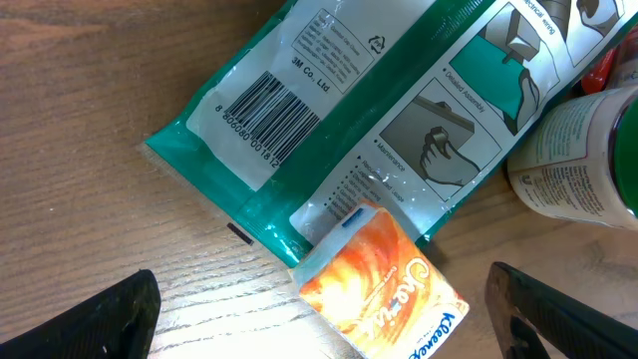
what's the real distance the spot at pixel (428, 120) to the spot at pixel (553, 16)
I need it in cm.

8

Distance between the spot at pixel (91, 177) and the spot at pixel (347, 171) please
I need it in cm.

12

I'm wondering how far the spot at pixel (59, 309) is from the spot at pixel (62, 70). I need it in cm.

11

How far from the camera would you say the spot at pixel (91, 177) is in cm?

15

